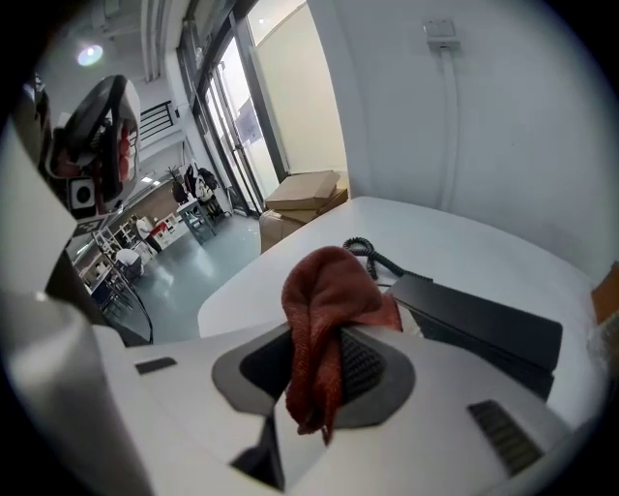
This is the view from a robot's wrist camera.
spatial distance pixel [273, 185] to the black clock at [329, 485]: black clock not found
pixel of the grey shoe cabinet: not visible
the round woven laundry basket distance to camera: not in view
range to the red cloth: 0.075 m
